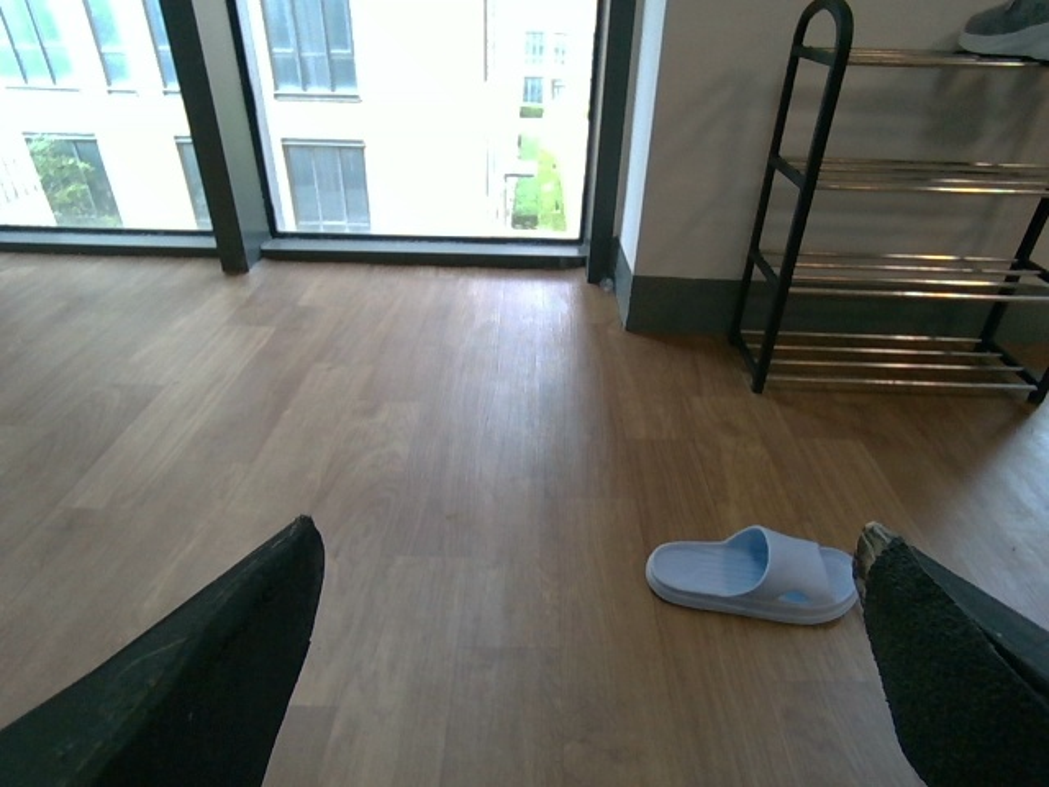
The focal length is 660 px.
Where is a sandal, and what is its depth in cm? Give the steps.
Pixel: (753, 574)
Opposite edges: (746, 616), (760, 527)
Apparent size = sqrt((760 - 746)^2 + (616 - 527)^2) = 90 px
Real size: about 10.3 cm
Distance = focal length * real size / apparent size = 660 * 10.3 / 90 = 75.5 cm
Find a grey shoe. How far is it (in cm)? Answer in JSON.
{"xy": [1008, 27], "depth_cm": 94.2}
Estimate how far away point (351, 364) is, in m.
1.185
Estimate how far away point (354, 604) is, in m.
0.718
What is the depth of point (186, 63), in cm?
140.3
